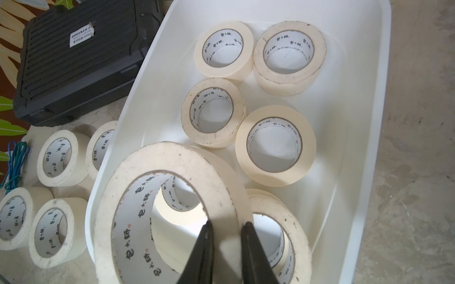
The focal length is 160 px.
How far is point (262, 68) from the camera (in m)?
0.269
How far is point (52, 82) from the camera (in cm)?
33.6
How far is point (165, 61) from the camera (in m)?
0.293
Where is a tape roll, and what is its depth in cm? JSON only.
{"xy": [291, 34], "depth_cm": 28.1}
